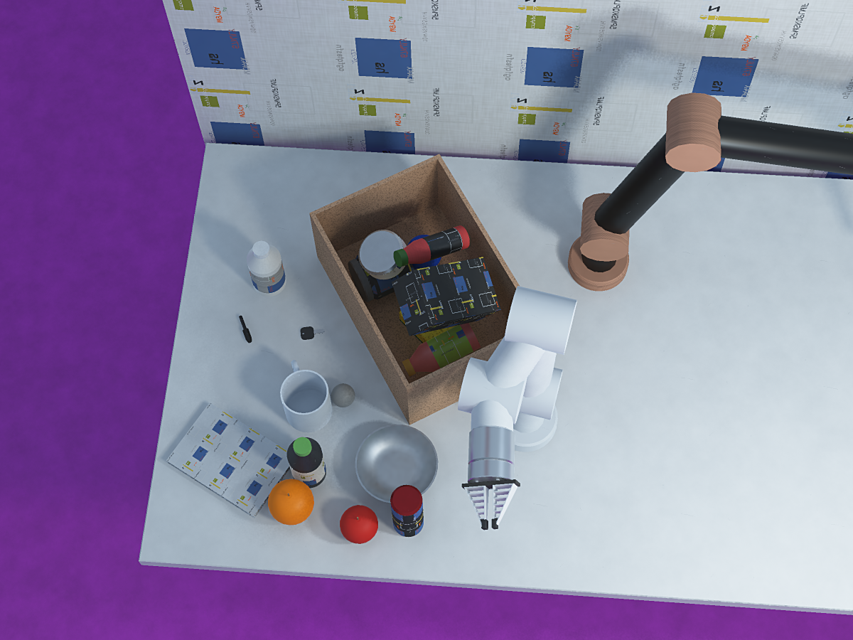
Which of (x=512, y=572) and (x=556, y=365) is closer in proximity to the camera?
(x=512, y=572)

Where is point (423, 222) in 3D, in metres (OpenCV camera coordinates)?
(-0.006, -0.184, 2.699)

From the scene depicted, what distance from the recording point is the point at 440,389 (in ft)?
8.051

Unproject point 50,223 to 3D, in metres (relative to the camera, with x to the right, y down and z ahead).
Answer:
(-0.918, -0.235, 3.477)

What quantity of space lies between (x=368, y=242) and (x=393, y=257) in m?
0.057

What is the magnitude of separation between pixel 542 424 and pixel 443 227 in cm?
44.6

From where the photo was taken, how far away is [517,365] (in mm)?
2202

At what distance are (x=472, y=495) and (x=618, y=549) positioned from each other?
14.21 inches

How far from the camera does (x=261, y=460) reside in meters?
2.497

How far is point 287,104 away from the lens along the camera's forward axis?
8.751ft

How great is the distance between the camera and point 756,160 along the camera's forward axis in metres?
2.231

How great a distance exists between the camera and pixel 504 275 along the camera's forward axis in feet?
8.166

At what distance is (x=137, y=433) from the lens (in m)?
3.247

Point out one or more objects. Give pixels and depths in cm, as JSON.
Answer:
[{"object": "key", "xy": [309, 333], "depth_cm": 260.7}]

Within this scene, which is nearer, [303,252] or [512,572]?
[512,572]

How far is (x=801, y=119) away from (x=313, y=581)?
1412mm

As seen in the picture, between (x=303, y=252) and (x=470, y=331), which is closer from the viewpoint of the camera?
(x=470, y=331)

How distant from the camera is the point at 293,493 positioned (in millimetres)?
2408
